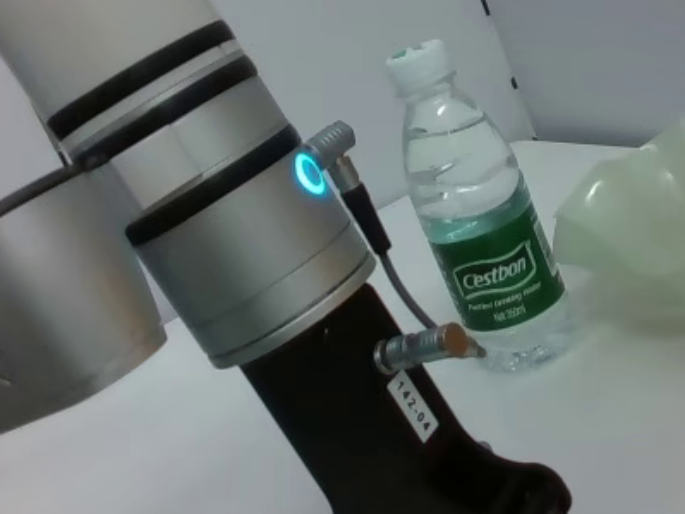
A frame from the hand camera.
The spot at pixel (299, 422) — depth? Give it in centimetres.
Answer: Approximately 31.0 cm.
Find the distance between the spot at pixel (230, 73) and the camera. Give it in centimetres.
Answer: Approximately 28.9 cm.
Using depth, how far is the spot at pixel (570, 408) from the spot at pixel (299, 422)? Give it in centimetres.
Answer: Approximately 22.7 cm.
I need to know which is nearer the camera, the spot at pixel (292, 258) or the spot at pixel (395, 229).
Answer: The spot at pixel (292, 258).
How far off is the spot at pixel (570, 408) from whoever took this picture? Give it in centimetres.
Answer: Approximately 50.0 cm.
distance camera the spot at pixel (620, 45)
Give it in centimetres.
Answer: Approximately 79.6 cm.
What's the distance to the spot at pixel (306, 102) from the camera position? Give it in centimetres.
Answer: Approximately 93.3 cm.
